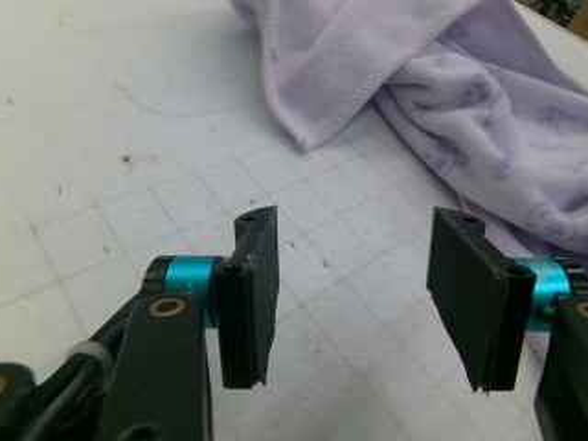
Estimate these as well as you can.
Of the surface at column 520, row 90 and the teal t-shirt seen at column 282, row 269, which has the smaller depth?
I'd need a view that shows the teal t-shirt, and this one doesn't.
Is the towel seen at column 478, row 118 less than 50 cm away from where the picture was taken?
Yep.
